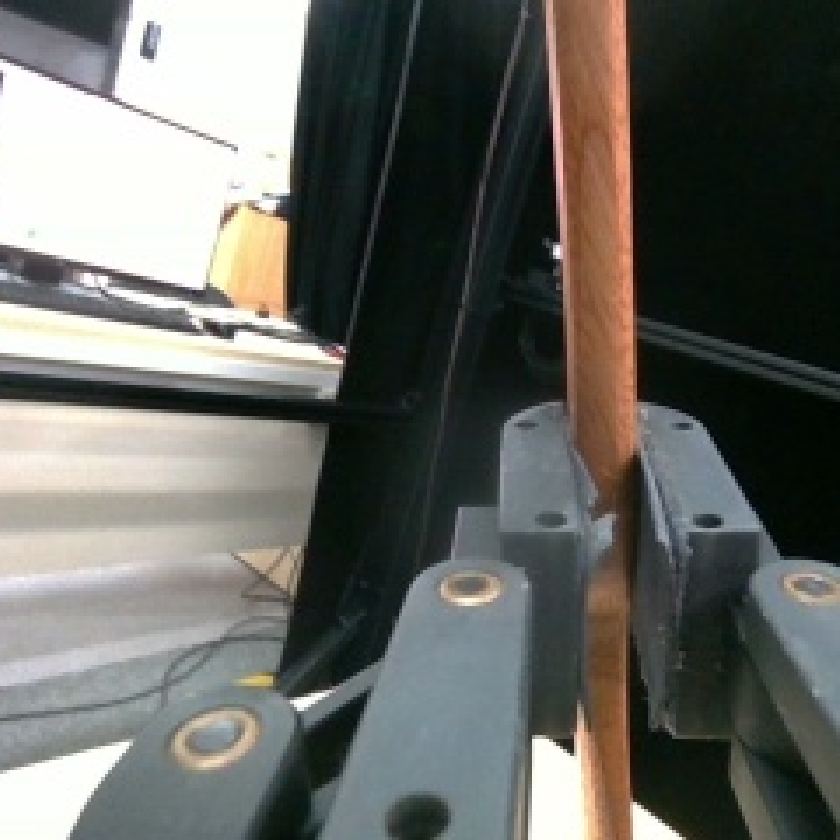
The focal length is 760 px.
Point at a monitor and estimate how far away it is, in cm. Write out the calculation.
Position in the image: (89, 183)
Opposite edges: (64, 263), (103, 96)
Span in pixels = √((103 − 64)² + (263 − 96)²) = 171 px
Real span ≈ 33.0 cm
Distance from the camera = focal length × real span ÷ span in pixels = 760 × 33.0 ÷ 171 = 146.7 cm
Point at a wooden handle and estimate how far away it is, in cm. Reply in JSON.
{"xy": [603, 334], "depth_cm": 9.3}
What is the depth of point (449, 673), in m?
0.060
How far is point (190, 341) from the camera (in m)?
1.501
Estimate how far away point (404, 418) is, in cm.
144.3
